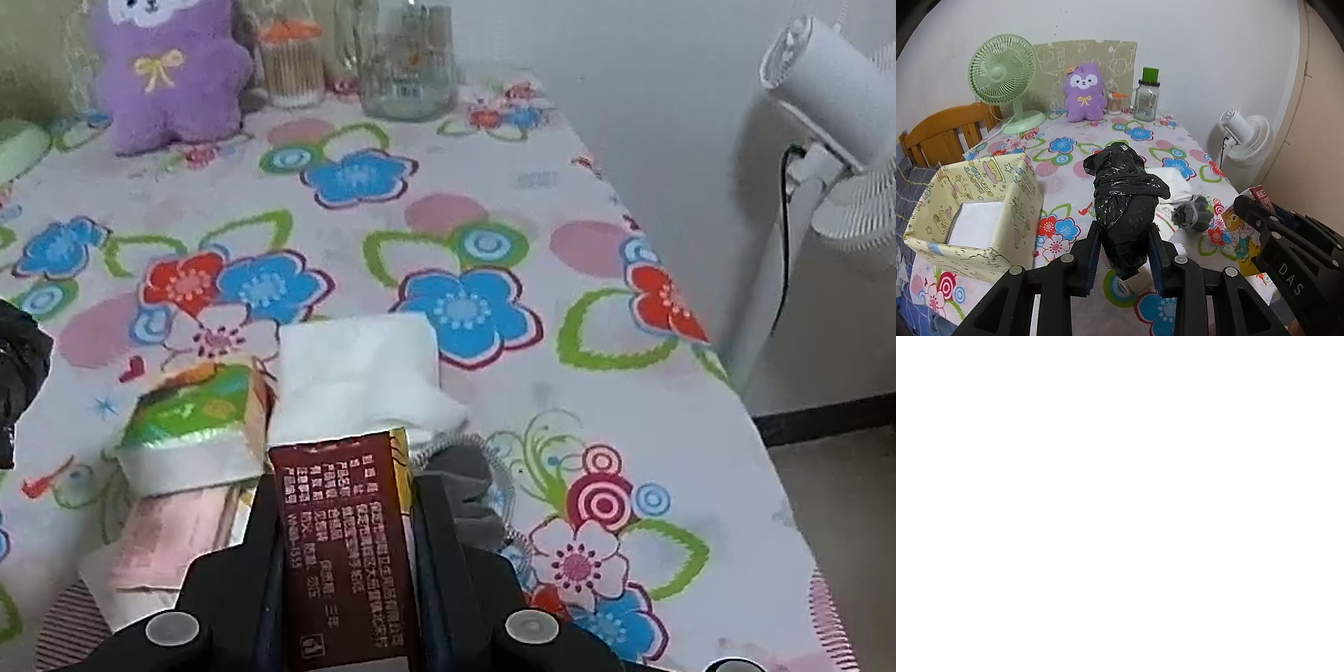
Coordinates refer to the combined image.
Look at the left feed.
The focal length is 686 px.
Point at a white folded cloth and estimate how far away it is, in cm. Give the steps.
Pixel: (364, 364)
Edge pixels: (277, 377), (440, 382)
Apparent size = sqrt((440 - 277)^2 + (382 - 377)^2) = 163 px
Physical size: about 7.2 cm
Depth = focal length * physical size / apparent size = 686 * 7.2 / 163 = 30.3 cm
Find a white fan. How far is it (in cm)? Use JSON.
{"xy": [875, 142], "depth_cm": 50.1}
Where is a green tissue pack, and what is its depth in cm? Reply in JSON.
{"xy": [203, 420], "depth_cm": 25.2}
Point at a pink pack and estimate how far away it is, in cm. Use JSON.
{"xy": [176, 531], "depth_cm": 23.8}
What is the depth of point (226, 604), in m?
0.083
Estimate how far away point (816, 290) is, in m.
0.869
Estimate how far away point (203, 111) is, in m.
0.554
